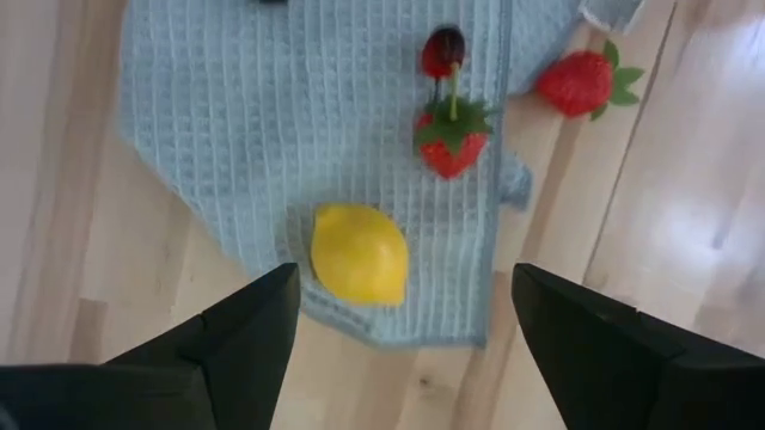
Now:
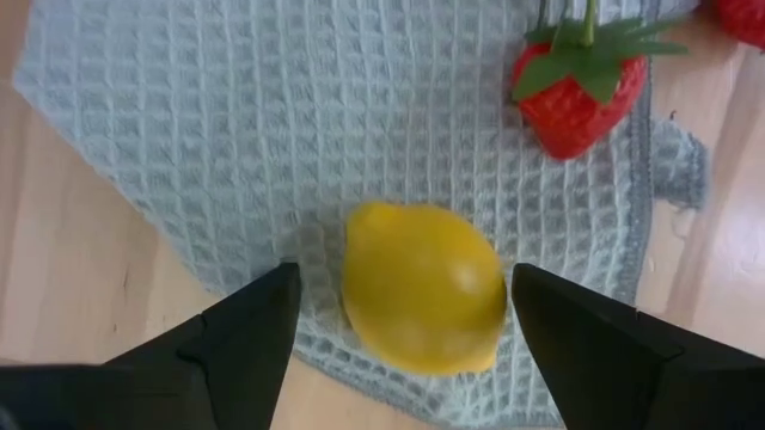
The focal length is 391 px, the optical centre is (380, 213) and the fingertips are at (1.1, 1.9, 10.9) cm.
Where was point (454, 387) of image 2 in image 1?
[381, 318]
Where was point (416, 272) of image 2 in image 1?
[356, 244]
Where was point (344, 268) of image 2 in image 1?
[312, 243]
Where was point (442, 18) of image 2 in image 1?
[376, 92]
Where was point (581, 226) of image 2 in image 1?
[458, 219]
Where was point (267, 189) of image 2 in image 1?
[268, 196]
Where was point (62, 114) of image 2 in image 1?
[148, 149]
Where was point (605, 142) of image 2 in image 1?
[475, 169]
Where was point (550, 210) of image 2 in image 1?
[440, 209]
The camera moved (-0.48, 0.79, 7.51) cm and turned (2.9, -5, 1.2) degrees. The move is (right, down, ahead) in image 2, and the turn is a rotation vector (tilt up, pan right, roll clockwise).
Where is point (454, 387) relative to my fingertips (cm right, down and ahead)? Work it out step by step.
In image 1: (381, 318)
Lens distortion: small
With the camera's turn undone = (381, 318) rotated by (-2.9, 5, -1.2) degrees = (418, 340)
Parallax in y = 340 - 387 = -47 px
Pixels from centre = 340 - 213 = 127 px
Depth = (focal length · move down - pixels from centre · move ahead) / parallax = (391 · 0.79 - 127 · 7.51) / (-47) = (308.89 - 953.77) / (-47) = -644.88 / (-47) = 13.7 cm
Right of the camera = (x - centre x) · depth / focal length = (454 - 380) · 13.7 / 391 = 2.6 cm
Down from the camera = (y - centre y) · depth / focal length = (387 - 213) · 13.7 / 391 = 6.1 cm
Offset = (right, down, depth) - fingertips = (2.6, 6.1, 13.7) - (1.1, 1.9, 10.9) = (1.5, 4.2, 2.8) cm
If I closed now, would that point be between the fingertips? no
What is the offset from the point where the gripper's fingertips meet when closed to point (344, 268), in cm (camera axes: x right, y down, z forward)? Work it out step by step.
In image 1: (312, 243)
Lens distortion: small
With the camera's turn undone = (312, 243) rotated by (-2.9, 5, -1.2) degrees = (347, 264)
Parallax in y = 264 - 268 = -4 px, too small to triangulate
Depth ≈ 10.5 cm
Right of the camera = (x - centre x) · depth / focal length = (344 - 380) · 10.5 / 391 = -1.0 cm
Down from the camera = (y - centre y) · depth / focal length = (268 - 213) · 10.5 / 391 = 1.5 cm
Offset = (right, down, depth) - fingertips = (-1.0, 1.5, 10.5) - (1.1, 1.9, 10.9) = (-2.1, -0.4, -0.4) cm
If I closed now, would that point be between the fingertips? maybe
